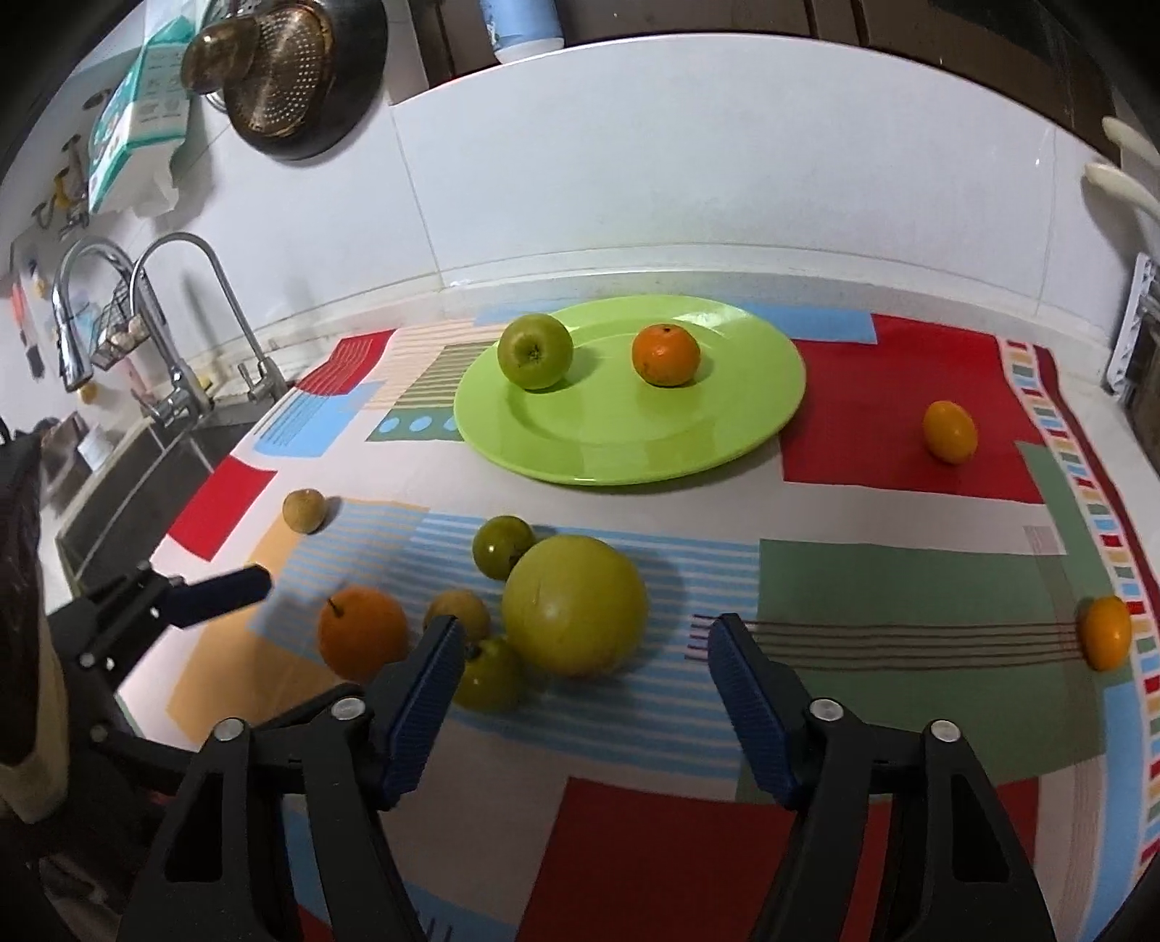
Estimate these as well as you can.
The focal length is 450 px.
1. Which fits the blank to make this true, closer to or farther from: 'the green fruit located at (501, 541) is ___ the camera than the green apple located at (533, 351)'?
closer to
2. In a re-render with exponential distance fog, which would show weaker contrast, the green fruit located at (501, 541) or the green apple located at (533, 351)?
the green apple
